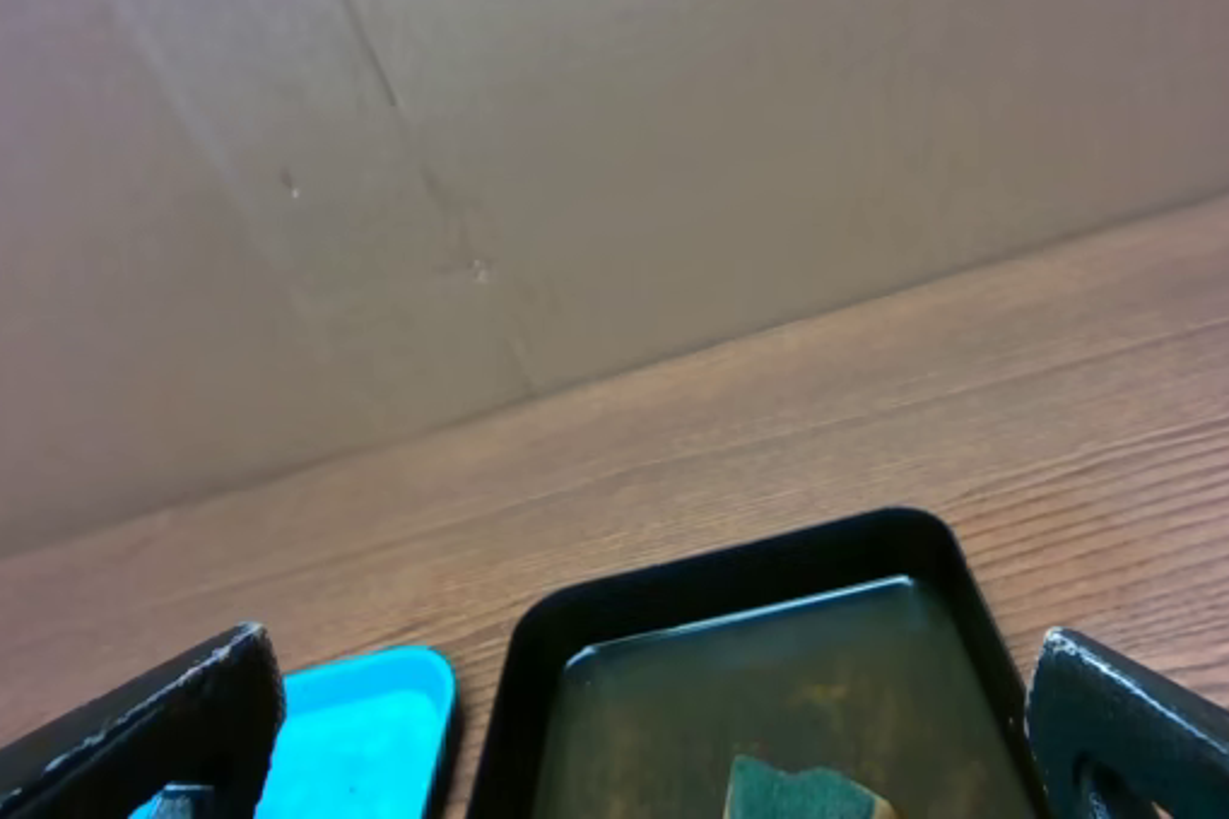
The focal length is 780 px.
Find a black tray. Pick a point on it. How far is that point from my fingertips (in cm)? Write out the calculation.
Where the fingertips would meet: pixel (648, 669), depth ≈ 9.5 cm
Black tray: pixel (798, 649), depth ≈ 32.5 cm
Ahead = object depth − fingertip depth = 32.5 − 9.5 = 23.0 cm
Right of the fingertips ≈ 6.2 cm
Down from the fingertips ≈ 7.6 cm
Total distance = √(ahead² + right² + down²) = √(23.0² + 6.2² + 7.6²) = 25.0 cm
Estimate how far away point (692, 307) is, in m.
0.624
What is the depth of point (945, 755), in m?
0.263
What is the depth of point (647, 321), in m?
0.630
